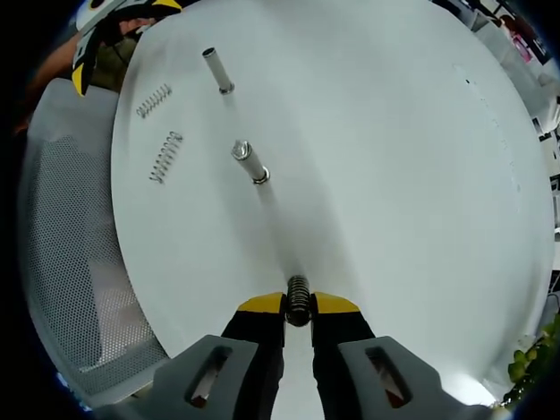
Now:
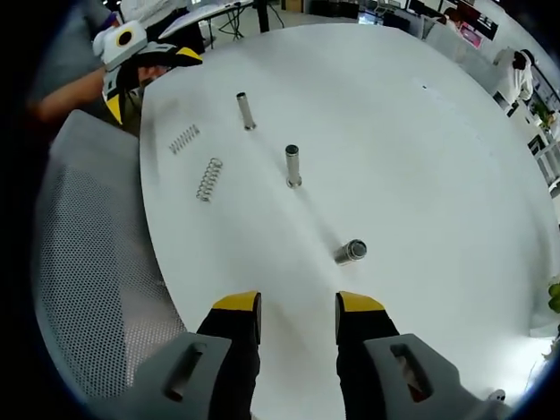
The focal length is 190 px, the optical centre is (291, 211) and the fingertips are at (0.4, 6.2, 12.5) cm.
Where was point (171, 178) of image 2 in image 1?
[134, 147]
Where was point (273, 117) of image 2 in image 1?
[258, 79]
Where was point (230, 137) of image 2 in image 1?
[202, 101]
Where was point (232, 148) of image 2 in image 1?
[200, 115]
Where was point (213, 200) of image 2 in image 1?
[167, 182]
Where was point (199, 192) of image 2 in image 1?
[154, 171]
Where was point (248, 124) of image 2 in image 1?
[223, 86]
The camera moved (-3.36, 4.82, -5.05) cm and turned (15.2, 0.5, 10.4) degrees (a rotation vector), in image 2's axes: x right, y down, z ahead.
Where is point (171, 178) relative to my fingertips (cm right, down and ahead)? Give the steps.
Match in image 1: (134, 147)
Lens distortion: too large to triangulate
Depth ≈ 22.3 cm
Right of the camera ≈ -16.8 cm
Down from the camera ≈ -4.6 cm
From the fingertips = (right, down, depth) - fingertips = (-16.8, -4.6, 22.3) - (0.4, 6.2, 12.5) = (-17.2, -10.8, 9.8) cm
Is that point where the fingertips would close? no
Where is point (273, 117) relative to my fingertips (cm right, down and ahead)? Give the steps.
Match in image 1: (258, 79)
Lens distortion: too large to triangulate
Depth ≈ 24.9 cm
Right of the camera ≈ -2.7 cm
Down from the camera ≈ -13.5 cm
From the fingertips = (right, down, depth) - fingertips = (-2.7, -13.5, 24.9) - (0.4, 6.2, 12.5) = (-3.1, -19.7, 12.4) cm
Is that point where the fingertips would close? no
